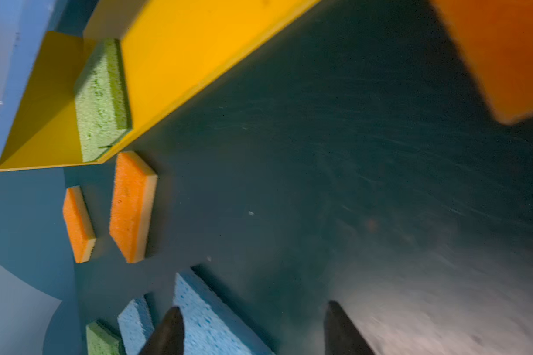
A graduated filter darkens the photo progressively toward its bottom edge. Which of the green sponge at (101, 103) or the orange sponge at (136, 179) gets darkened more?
the orange sponge
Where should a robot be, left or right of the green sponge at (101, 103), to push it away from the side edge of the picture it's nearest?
left
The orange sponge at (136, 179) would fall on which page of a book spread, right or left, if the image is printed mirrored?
right
